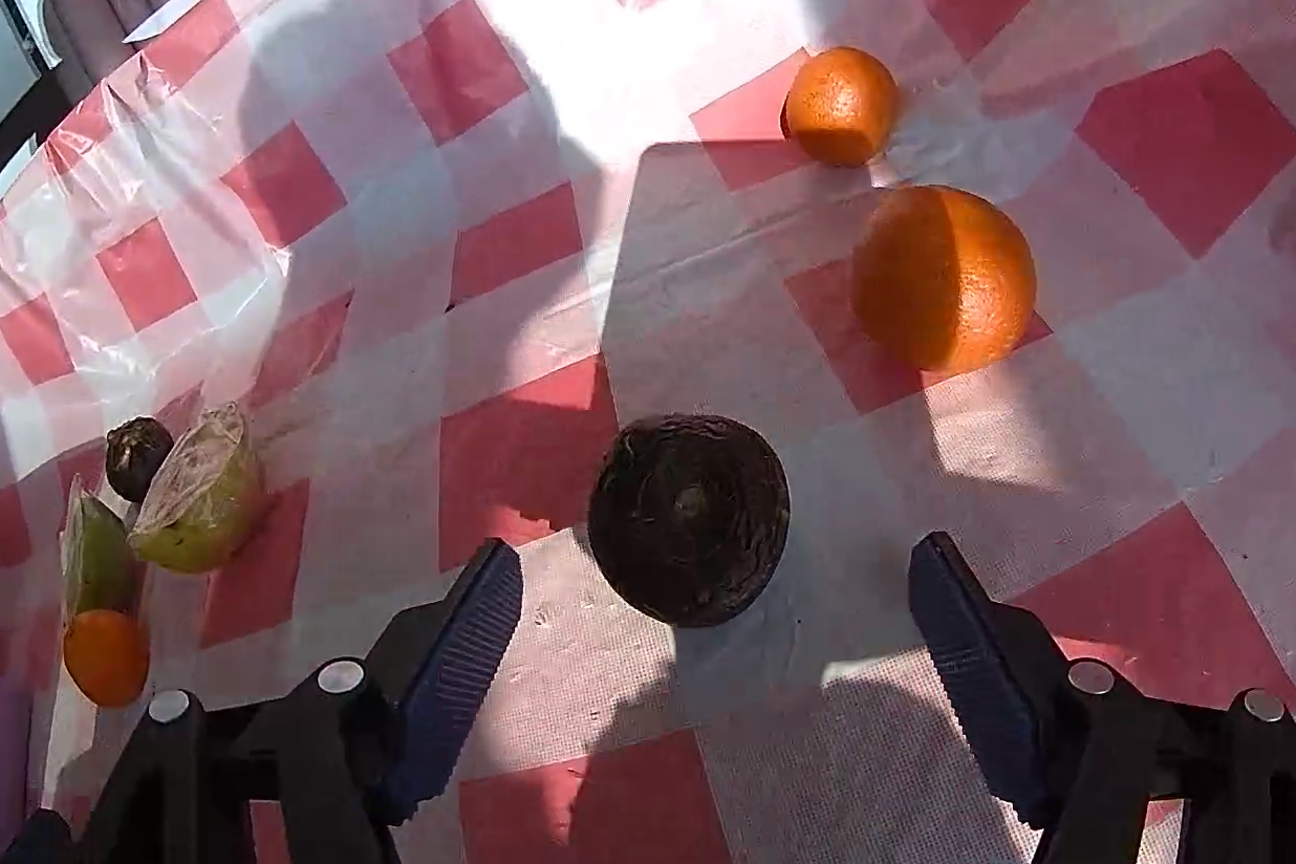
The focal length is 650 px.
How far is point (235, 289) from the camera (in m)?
0.282
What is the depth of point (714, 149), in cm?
24.7
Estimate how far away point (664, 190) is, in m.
0.239
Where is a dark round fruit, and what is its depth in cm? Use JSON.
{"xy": [689, 517], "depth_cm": 11.9}
